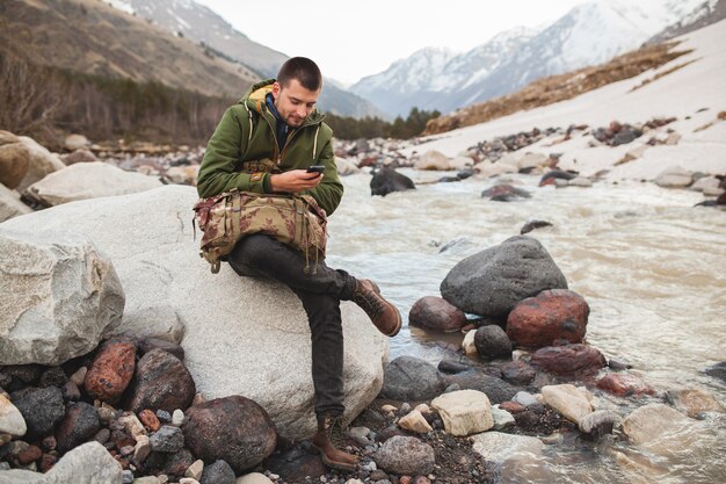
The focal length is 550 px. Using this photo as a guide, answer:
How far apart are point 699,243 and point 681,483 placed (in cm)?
662

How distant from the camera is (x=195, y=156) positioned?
32.8 m

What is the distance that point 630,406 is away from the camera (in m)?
3.83

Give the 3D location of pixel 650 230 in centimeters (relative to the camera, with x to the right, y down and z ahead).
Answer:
(498, -20, 956)

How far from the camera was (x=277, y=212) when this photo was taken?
129 inches

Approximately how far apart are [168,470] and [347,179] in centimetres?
1565

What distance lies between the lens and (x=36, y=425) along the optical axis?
250 cm

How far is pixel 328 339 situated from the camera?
10.4 feet

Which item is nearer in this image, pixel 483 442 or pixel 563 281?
pixel 483 442

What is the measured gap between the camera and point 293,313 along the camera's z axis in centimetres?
374

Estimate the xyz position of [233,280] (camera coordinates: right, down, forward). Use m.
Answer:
(-0.94, 0.28, 4.01)

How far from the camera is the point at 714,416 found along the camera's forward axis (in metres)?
3.60

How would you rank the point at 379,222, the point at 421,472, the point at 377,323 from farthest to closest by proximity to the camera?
the point at 379,222 → the point at 377,323 → the point at 421,472

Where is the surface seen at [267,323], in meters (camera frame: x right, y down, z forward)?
(-0.64, 0.54, 3.66)

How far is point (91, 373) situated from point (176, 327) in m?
0.68

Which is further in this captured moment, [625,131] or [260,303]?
[625,131]

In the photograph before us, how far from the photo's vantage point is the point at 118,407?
9.51ft

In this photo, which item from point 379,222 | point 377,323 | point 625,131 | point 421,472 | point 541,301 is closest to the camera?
point 421,472

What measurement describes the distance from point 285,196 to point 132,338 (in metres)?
1.23

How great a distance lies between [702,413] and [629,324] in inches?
77.5

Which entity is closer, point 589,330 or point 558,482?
point 558,482

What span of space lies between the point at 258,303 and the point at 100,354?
1084 millimetres

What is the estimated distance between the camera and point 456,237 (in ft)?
31.8
